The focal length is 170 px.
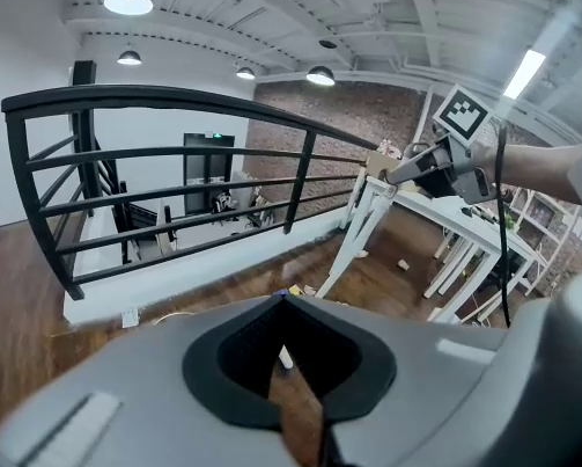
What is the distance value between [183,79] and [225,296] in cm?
584.3

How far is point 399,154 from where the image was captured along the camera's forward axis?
176.9 cm

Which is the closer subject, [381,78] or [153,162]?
[381,78]

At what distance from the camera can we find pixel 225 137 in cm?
544.5

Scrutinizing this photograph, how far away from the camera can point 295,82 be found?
3.987m

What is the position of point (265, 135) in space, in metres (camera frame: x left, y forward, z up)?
(0.845, 5.344, 3.360)

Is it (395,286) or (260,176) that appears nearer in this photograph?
(395,286)

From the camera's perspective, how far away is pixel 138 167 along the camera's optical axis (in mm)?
3777

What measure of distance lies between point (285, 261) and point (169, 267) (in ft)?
2.597

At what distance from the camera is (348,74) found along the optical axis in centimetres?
295.8

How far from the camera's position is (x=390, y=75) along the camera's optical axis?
7.901 ft

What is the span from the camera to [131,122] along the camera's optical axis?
299.7 cm

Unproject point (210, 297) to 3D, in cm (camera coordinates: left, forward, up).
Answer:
(44.9, 91.0, -36.9)

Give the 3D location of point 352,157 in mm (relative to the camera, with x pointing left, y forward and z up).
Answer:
(-1443, 3704, 1736)

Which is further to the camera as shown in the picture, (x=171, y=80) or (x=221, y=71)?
(x=221, y=71)

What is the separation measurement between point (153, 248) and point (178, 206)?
216.9cm

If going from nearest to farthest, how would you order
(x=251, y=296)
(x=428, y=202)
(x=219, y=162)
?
(x=428, y=202), (x=251, y=296), (x=219, y=162)

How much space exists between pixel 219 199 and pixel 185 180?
4.611 ft

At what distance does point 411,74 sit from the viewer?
7.169 ft

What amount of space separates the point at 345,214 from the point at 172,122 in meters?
5.468

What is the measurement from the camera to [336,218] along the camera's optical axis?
1889 mm

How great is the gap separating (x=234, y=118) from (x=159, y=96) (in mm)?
6213

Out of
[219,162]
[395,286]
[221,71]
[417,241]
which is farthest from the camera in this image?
[219,162]
